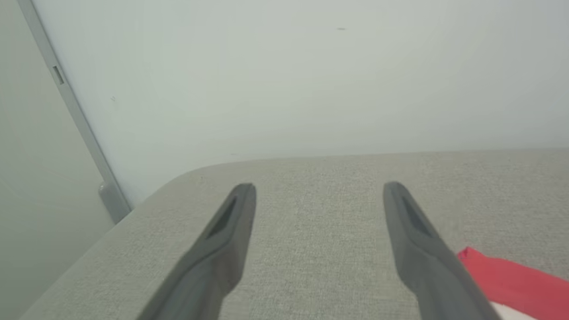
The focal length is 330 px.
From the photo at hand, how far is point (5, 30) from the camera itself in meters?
0.667

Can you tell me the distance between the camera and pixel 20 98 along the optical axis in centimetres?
70.1

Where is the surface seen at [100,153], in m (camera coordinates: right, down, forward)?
(-0.452, -0.015, 0.862)

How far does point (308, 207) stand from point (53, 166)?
2.193 ft

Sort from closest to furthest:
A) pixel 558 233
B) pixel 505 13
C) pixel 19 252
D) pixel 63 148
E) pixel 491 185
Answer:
pixel 558 233 < pixel 491 185 < pixel 505 13 < pixel 19 252 < pixel 63 148

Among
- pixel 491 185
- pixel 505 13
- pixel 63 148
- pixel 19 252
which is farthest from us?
pixel 63 148

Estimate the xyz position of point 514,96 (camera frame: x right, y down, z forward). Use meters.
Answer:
(0.398, -0.112, 0.507)

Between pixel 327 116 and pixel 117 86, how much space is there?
0.467 m

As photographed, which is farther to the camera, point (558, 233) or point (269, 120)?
point (269, 120)

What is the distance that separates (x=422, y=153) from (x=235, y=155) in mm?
429

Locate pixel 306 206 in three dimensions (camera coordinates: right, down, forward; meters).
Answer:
(0.025, 0.052, 0.362)

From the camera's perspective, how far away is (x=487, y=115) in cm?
53.4

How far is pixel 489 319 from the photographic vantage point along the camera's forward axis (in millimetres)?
54

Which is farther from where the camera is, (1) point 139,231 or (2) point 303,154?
(2) point 303,154

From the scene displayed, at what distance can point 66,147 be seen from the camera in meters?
0.791

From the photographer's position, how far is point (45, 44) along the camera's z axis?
0.730 metres

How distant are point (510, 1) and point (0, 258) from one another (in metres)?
1.022

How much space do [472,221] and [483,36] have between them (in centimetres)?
36.4

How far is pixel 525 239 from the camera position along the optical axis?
0.244 metres

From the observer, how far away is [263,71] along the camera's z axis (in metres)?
0.631

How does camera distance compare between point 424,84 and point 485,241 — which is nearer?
point 485,241

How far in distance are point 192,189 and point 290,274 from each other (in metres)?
0.255

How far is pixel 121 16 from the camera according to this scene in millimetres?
666
